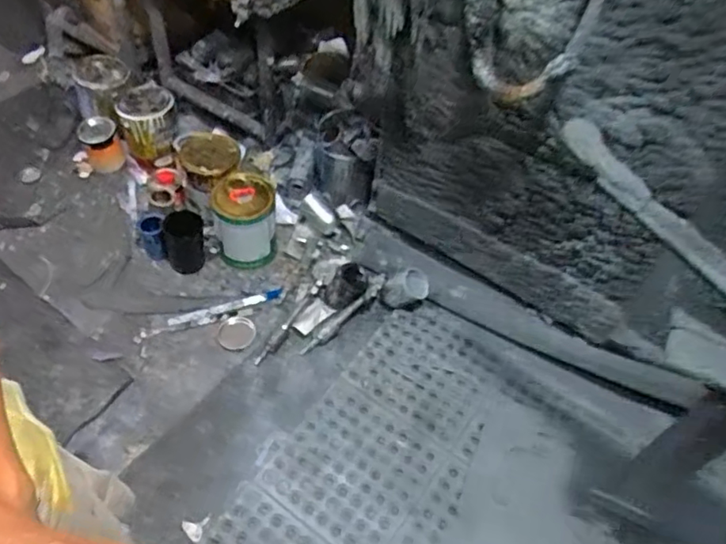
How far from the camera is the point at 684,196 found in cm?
108.8

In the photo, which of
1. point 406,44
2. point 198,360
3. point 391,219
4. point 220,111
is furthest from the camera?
point 220,111

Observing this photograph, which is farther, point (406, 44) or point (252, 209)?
point (252, 209)

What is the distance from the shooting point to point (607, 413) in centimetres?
138.7

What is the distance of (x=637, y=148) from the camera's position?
1.06m

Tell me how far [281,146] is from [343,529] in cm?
110.9

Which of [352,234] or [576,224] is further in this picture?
[352,234]

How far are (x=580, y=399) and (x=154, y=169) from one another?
136.2cm

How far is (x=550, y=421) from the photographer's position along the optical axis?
1.39m

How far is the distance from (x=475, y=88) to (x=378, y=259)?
0.62 metres

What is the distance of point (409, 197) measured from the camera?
158.8 cm

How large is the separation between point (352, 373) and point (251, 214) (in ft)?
1.51

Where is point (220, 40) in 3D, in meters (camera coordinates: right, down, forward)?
(-0.431, -0.700, 1.773)

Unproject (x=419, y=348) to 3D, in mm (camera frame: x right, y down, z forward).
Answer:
(140, 193, 1516)

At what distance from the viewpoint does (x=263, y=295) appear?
1.57 meters

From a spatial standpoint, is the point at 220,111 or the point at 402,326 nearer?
the point at 402,326

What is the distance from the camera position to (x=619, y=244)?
1.26 meters

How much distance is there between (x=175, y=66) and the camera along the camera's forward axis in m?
1.93

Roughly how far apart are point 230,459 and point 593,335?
888 mm

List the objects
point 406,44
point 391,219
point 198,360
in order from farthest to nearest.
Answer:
point 391,219 → point 198,360 → point 406,44

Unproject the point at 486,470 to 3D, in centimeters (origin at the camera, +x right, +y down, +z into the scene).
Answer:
(26.2, 42.6, 129.5)

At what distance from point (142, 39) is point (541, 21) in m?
1.49

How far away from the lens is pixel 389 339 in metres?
1.50
